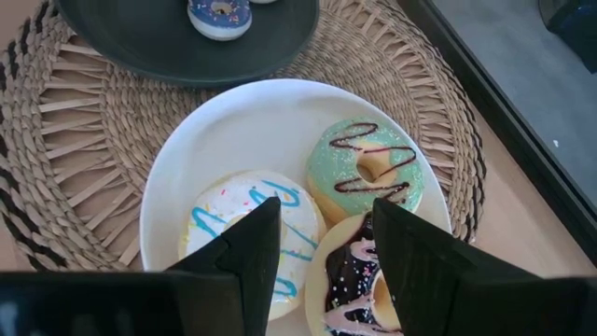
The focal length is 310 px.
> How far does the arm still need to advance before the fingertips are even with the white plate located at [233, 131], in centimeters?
11.2
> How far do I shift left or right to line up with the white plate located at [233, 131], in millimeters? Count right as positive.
-56
